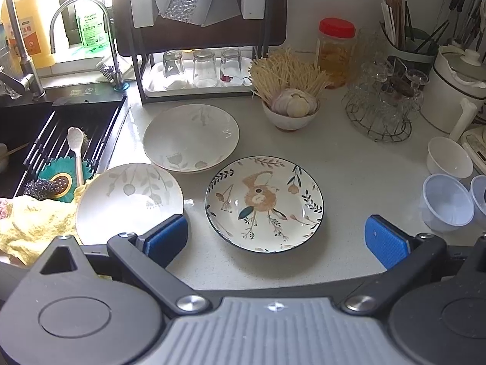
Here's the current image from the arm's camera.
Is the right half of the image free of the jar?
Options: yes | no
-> no
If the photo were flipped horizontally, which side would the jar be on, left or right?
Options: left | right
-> left
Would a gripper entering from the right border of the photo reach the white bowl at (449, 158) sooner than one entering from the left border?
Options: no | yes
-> yes
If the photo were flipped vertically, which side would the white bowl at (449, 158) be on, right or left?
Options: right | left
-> right
